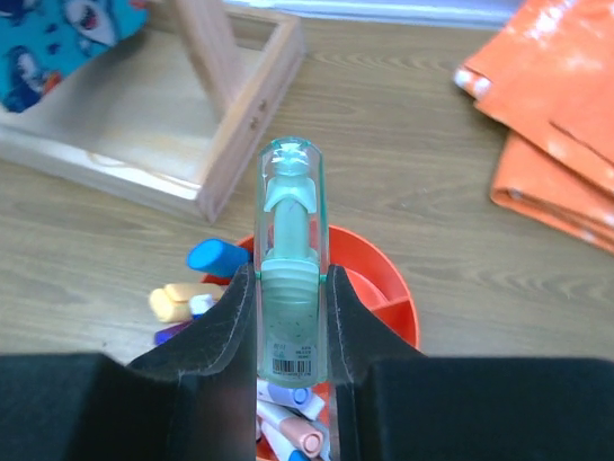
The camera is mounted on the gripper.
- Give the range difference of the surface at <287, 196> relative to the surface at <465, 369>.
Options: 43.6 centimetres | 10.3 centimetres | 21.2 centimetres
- 10.3 centimetres
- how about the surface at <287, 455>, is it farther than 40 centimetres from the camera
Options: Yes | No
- No
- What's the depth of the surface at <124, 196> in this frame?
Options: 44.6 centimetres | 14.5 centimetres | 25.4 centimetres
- 44.6 centimetres
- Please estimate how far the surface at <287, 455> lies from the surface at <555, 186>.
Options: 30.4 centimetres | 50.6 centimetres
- 30.4 centimetres
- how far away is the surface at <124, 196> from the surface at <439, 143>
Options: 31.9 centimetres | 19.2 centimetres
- 31.9 centimetres
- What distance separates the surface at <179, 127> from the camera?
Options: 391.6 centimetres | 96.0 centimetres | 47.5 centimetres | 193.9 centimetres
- 47.5 centimetres
